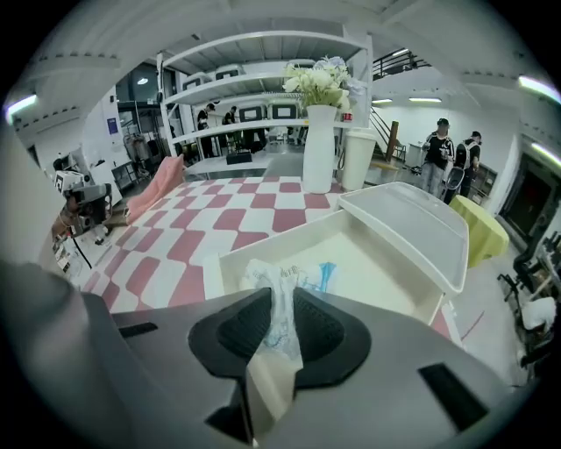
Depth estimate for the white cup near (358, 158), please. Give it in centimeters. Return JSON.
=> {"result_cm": 32.1}
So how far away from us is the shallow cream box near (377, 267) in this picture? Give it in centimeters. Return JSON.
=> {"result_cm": 16.1}
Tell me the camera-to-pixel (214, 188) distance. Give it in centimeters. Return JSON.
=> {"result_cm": 46.1}
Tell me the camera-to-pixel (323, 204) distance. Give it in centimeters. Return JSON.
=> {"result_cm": 34.4}
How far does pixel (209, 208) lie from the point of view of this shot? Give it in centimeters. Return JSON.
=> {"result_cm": 35.3}
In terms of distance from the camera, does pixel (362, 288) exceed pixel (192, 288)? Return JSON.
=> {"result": false}
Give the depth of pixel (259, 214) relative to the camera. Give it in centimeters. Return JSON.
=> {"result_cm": 31.8}
